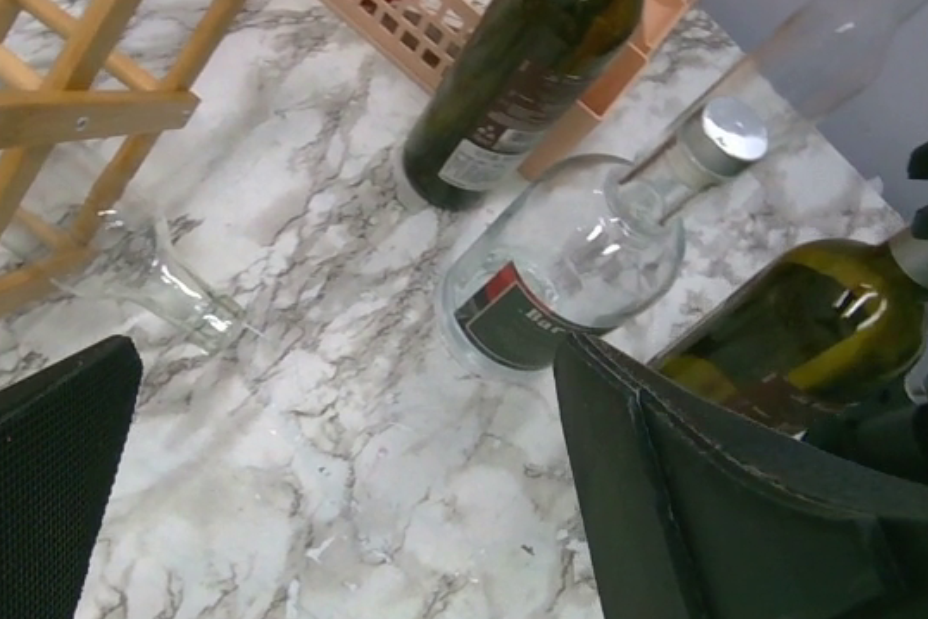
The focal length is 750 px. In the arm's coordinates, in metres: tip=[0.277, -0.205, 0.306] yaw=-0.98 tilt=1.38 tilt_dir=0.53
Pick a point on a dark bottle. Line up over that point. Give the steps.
Dark bottle: at (813, 335)
Spot straight below the gripper: (194, 545)
Error right in the picture ~ 0.247 m
Error up in the picture ~ 0.074 m
Picture right, in the arm's axes = (cos(yaw), sin(yaw)) = (cos(-0.98), sin(-0.98)) = (0.557, -0.830)
Picture up, in the arm's axes = (-sin(yaw), cos(yaw)) = (0.830, 0.557)
Move = error right * picture right + error up * picture up = 0.247 * (0.557, -0.830) + 0.074 * (0.830, 0.557) = (0.199, -0.164) m
Goal = tip + move = (0.277, -0.205) + (0.199, -0.164) = (0.476, -0.369) m
Length of the move = sqrt(0.199**2 + (-0.164)**2) = 0.258 m
Already lined up (within 0.02 m)? 0.258 >= 0.02, so no
